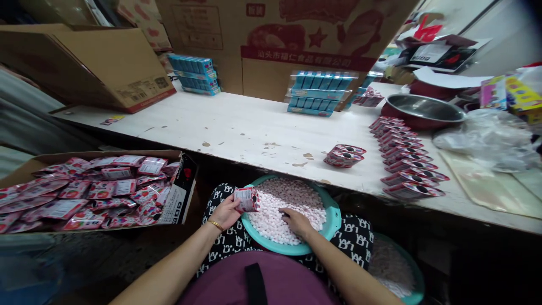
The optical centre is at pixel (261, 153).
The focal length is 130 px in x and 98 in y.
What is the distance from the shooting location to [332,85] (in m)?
0.540

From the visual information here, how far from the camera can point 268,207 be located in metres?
0.468

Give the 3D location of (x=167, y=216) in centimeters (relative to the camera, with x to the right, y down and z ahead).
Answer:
(-26.9, 24.0, 38.3)

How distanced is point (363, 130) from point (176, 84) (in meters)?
1.166

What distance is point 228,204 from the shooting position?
372 millimetres

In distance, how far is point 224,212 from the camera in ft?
1.160

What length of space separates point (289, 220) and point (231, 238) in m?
0.186

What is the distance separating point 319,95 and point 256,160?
47.1 cm

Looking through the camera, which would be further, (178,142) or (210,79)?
(210,79)

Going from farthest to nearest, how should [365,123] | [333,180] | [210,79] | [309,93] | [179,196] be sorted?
[210,79] → [365,123] → [309,93] → [179,196] → [333,180]

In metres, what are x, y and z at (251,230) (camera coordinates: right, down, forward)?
(-0.030, 0.301, 0.396)

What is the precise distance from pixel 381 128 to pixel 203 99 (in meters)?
0.896

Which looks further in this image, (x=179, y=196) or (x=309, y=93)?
(x=309, y=93)

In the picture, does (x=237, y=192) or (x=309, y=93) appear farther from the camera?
(x=309, y=93)

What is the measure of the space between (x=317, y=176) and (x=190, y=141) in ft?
1.591

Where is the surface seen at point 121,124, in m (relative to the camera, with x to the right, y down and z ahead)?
(-0.608, -0.167, 0.580)

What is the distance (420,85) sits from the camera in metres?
0.830

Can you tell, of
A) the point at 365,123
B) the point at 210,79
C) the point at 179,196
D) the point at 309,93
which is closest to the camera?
the point at 179,196

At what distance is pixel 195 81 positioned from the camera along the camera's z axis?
2.436ft

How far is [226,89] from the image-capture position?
0.805m

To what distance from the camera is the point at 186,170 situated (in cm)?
50.1

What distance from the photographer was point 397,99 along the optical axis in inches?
24.93

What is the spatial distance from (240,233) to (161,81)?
0.982 meters
